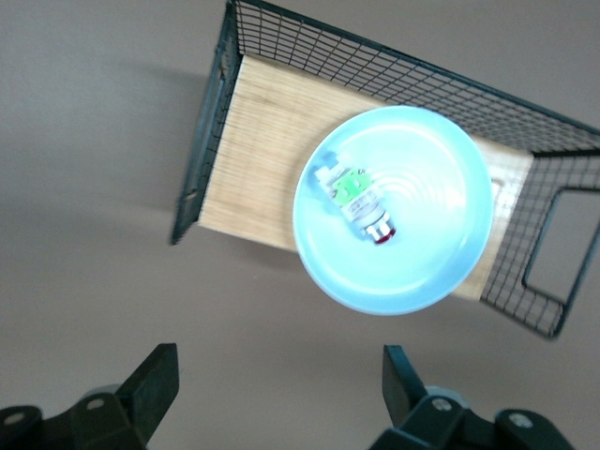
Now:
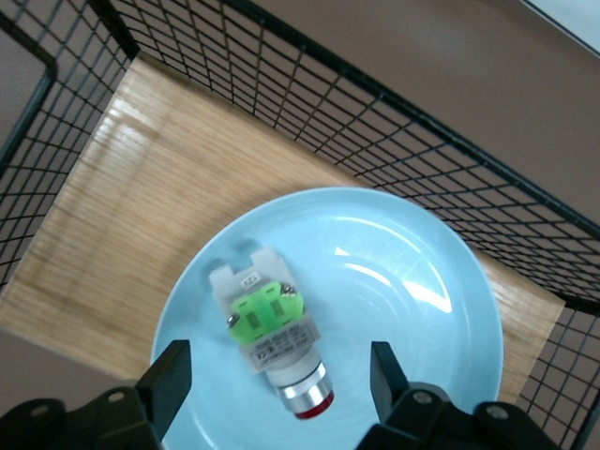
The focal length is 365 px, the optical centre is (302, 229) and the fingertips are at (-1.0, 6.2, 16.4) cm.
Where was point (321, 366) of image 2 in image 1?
[386, 212]
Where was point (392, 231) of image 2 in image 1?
[415, 129]
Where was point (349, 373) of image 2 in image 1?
[402, 215]
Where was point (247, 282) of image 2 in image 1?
[338, 172]
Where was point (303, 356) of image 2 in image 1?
[375, 208]
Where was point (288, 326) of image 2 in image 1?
[365, 191]
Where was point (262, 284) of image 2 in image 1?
[346, 171]
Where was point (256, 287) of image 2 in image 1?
[344, 173]
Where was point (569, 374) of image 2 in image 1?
[536, 199]
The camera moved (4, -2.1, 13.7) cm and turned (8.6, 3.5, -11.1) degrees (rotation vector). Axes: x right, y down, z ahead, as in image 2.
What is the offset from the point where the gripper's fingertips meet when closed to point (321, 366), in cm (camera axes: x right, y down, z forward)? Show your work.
Same point in image 1: (386, 212)
Lens distortion: small
Corrected for the turn = (386, 212) rotated by (-8.6, -3.5, 11.1) degrees = (360, 281)
Parallax in y = 281 - 366 = -85 px
Pixels from centre = 281 - 229 = 52 px
Depth = (focal length × move down - pixels from centre × move ahead) / parallax = (365 × (-2.1) - 52 × 13.7) / (-85) = (-766.5 - 712.4) / (-85) = -1478.9 / (-85) = 17.4 cm
Right of the camera = (x - centre x) × depth / focal length = (321 - 302) × 17.4 / 365 = 0.9 cm
Down from the camera = (y - centre y) × depth / focal length = (366 - 229) × 17.4 / 365 = 6.5 cm
Offset = (right, down, depth) - fingertips = (0.9, 6.5, 17.4) - (-1.0, 6.2, 16.4) = (1.9, 0.3, 1.0) cm
Between the fingers? maybe
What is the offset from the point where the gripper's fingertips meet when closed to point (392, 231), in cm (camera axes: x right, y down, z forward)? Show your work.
Same point in image 1: (415, 129)
Lens distortion: small
Corrected for the turn = (415, 129) rotated by (-8.6, -3.5, 11.1) degrees = (400, 207)
Parallax in y = 207 - 231 = -24 px
Pixels from centre = 207 - 229 = -22 px
Depth = (focal length × move down - pixels from centre × move ahead) / parallax = (365 × (-2.1) - (-22) × 13.7) / (-24) = (-766.5 - (-301.4)) / (-24) = -465.1 / (-24) = 19.4 cm
Right of the camera = (x - centre x) × depth / focal length = (392 - 302) × 19.4 / 365 = 4.8 cm
Down from the camera = (y - centre y) × depth / focal length = (231 - 229) × 19.4 / 365 = 0.1 cm
Offset = (right, down, depth) - fingertips = (4.8, 0.1, 19.4) - (-1.0, 6.2, 16.4) = (5.8, -6.1, 3.0) cm
Between the fingers? no
